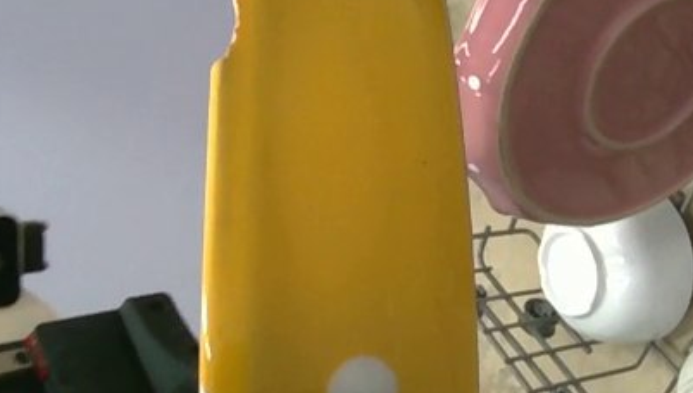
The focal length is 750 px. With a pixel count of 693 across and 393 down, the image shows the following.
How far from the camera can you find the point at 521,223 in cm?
62.7

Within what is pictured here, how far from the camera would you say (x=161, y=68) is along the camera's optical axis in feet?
2.751

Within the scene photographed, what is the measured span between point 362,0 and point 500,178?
0.912 ft

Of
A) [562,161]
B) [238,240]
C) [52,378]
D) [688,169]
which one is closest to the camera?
[238,240]

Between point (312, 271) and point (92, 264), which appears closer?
point (312, 271)

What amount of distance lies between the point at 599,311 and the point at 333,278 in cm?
42.2

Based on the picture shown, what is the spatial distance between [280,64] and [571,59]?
0.894ft

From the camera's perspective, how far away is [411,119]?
7.4cm

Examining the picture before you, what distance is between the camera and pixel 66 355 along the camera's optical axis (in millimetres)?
306

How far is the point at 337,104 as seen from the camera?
72 millimetres

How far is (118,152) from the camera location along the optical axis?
32.03 inches

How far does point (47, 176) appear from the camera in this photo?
0.787 meters

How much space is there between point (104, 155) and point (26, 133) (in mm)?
78

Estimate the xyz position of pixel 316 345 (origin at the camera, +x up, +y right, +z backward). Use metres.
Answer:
(-0.013, -0.003, -0.066)

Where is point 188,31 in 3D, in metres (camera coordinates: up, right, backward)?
(0.180, -0.174, -0.854)

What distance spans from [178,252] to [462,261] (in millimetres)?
779

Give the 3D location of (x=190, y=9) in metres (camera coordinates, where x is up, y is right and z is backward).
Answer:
(0.205, -0.172, -0.856)

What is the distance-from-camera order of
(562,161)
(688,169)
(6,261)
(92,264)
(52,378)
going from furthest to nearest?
(92,264) > (688,169) > (562,161) > (6,261) > (52,378)

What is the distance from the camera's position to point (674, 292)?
1.444 feet

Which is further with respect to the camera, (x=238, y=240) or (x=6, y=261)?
(x=6, y=261)

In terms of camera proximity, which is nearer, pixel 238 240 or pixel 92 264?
pixel 238 240

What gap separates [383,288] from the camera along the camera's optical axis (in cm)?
6.9

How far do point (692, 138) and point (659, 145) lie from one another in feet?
0.069
